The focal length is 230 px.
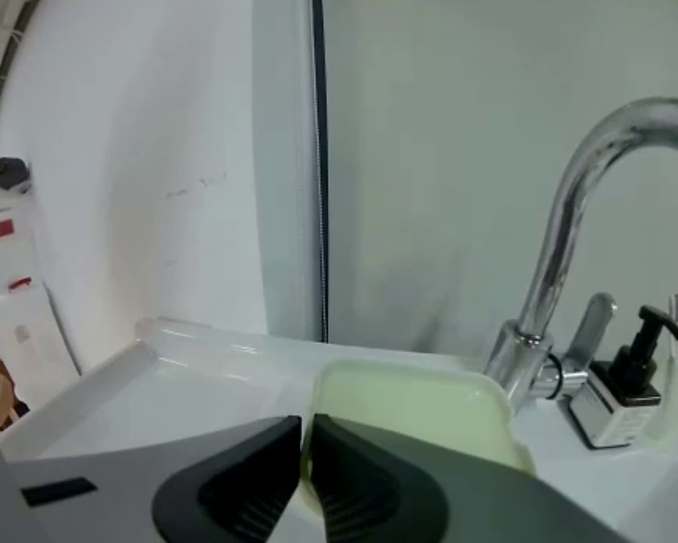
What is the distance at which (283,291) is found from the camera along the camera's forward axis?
30.8 centimetres

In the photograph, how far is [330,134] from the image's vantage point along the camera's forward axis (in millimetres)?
356

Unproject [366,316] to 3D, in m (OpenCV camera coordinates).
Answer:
(0.049, 0.080, 0.413)

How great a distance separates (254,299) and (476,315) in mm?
349

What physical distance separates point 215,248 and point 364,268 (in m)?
0.234

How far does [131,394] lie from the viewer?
210 millimetres

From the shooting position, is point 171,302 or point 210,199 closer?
point 210,199

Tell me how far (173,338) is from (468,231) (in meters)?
0.483

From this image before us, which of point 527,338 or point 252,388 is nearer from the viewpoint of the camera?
point 527,338

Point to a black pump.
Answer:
[624, 383]

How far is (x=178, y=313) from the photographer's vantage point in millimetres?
321

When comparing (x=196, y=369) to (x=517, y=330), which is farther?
(x=196, y=369)

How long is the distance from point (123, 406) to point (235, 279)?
22.1cm

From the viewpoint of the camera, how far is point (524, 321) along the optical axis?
0.159 meters

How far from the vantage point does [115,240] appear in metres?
0.325

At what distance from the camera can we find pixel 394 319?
40.2 centimetres

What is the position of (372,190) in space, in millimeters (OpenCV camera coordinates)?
(53, -126, 363)

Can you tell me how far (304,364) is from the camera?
260 mm
